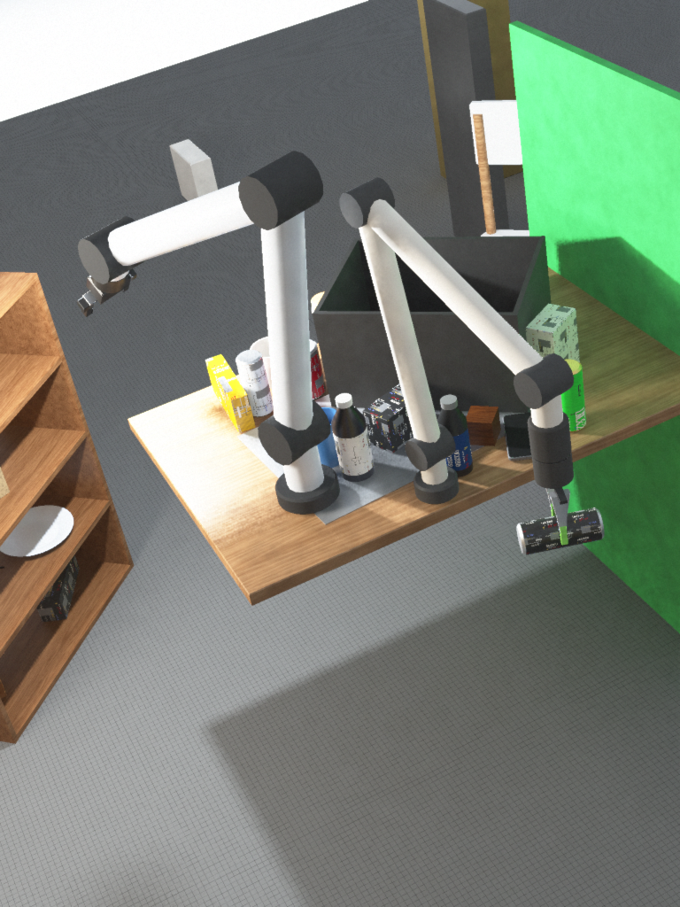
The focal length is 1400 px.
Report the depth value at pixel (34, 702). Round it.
Pixel (34, 702) sits about 3.4 metres away.
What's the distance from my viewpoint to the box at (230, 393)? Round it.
About 2.8 metres from the camera.
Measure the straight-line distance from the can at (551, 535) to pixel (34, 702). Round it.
It comes to 1.6 metres.
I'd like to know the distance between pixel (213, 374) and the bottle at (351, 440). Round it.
That's roughly 0.4 metres.
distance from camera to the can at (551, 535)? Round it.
2.2 metres or so.
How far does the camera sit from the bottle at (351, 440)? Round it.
The camera is 2.6 metres from the bottle at (351, 440).
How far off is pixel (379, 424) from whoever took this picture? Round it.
Maybe 2.6 metres.
